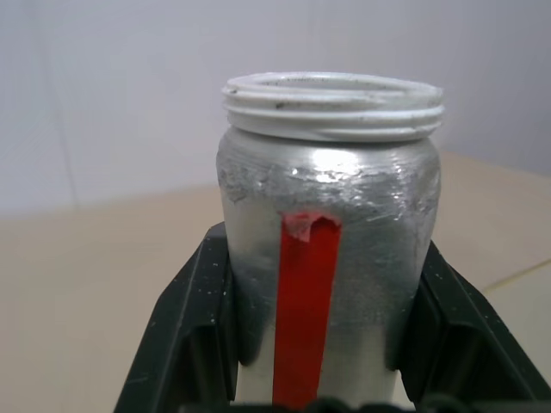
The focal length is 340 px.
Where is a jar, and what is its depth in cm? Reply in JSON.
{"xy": [331, 215], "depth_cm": 5.5}
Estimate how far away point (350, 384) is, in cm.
6.8
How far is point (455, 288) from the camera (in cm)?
6.5
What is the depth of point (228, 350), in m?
0.063
